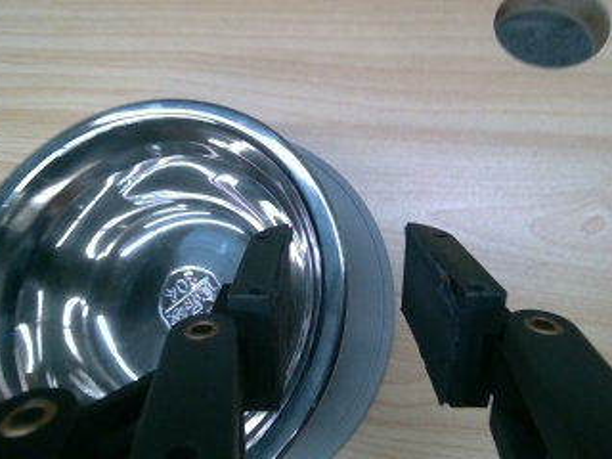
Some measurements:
<question>I'd like the distance from the camera to the spot at pixel 387,356. Tell me briefly.</question>
<answer>160 millimetres or so.</answer>
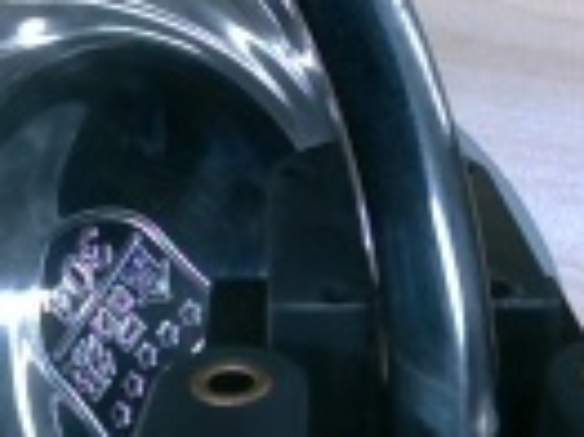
<question>I'd like the distance from the camera to the spot at pixel 314,363. Tell me briefly.</question>
<answer>77 millimetres or so.</answer>
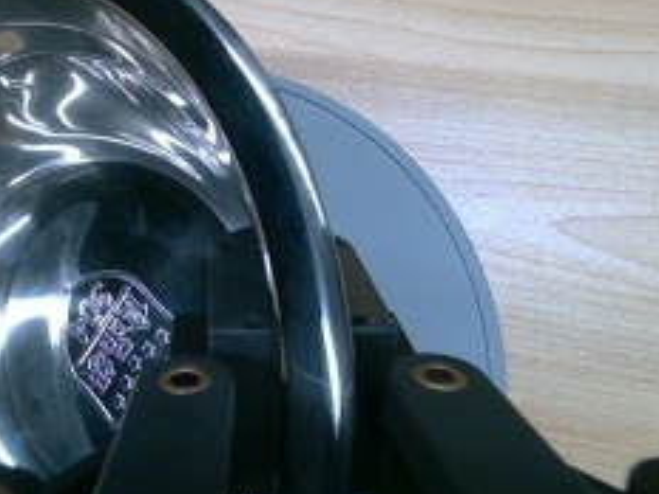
<question>I'd like the distance from the camera to the spot at pixel 580,237. Tell me briefly.</question>
<answer>166 millimetres or so.</answer>
